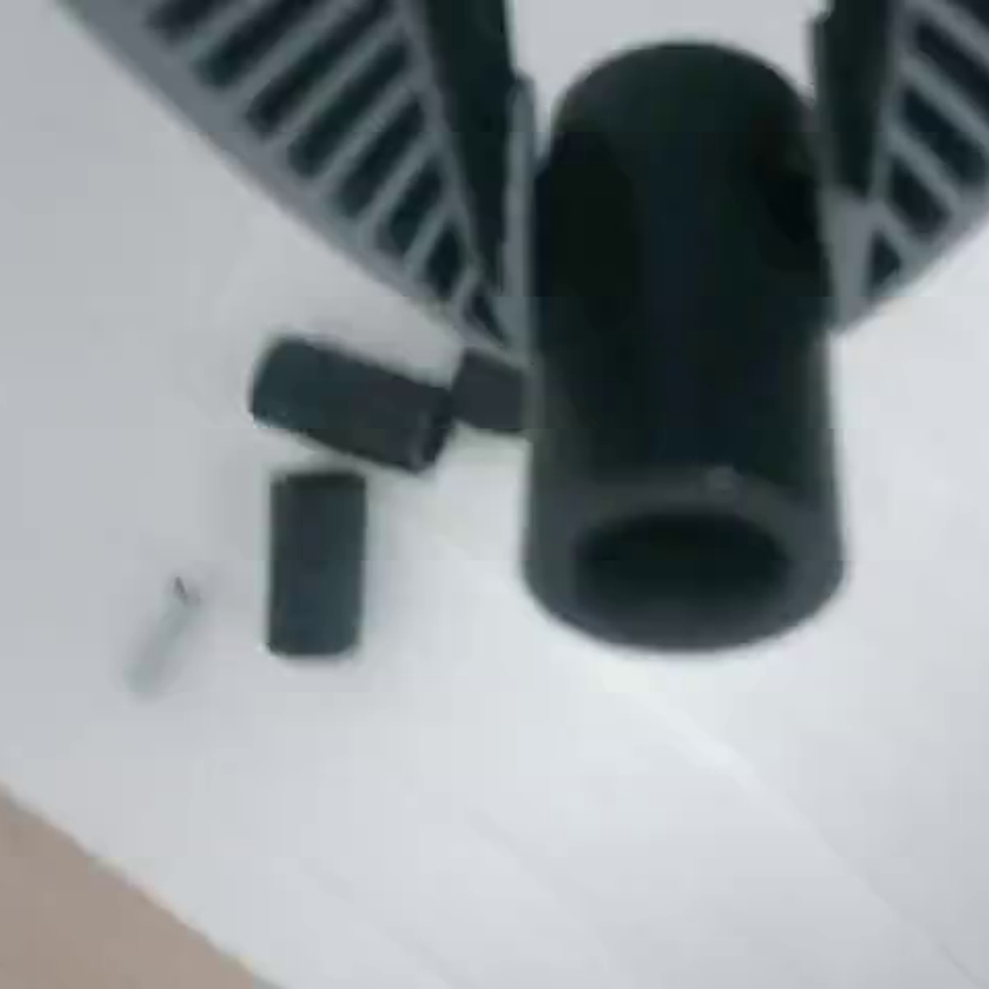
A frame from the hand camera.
Question: gripper aperture needed for the black sleeve?
Answer: About 0.04 metres

Question: what length is the black sleeve
Answer: About 0.08 metres

